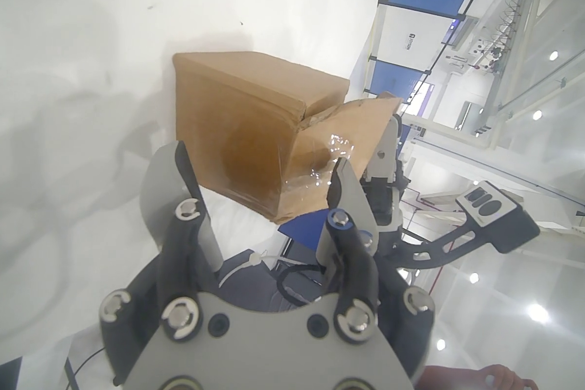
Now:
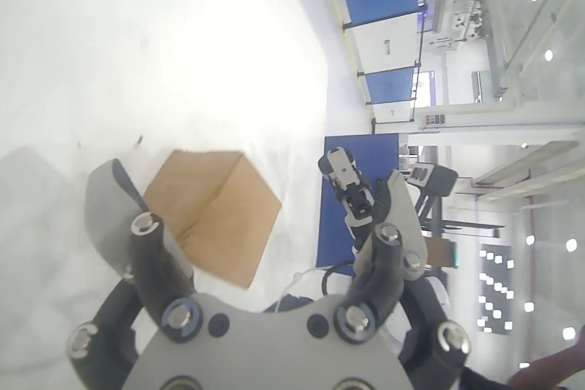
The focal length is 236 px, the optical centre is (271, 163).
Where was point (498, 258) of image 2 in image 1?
hidden
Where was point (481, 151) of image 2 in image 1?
[438, 173]
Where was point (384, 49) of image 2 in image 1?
[406, 42]
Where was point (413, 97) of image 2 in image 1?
[408, 102]
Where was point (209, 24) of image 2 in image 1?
out of view
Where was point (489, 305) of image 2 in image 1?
hidden
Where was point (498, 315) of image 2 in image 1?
hidden
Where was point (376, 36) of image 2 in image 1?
[405, 26]
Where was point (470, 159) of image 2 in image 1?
[425, 176]
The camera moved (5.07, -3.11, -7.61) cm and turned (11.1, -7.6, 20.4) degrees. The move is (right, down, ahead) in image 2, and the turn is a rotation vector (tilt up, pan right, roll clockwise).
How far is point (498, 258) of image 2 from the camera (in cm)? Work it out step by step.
Match in image 1: hidden, so can't triangulate
Estimated depth ≈ 460.1 cm
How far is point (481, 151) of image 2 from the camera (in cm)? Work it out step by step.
Match in image 1: (438, 173)
Lens distortion: too large to triangulate
Estimated depth ≈ 526.9 cm
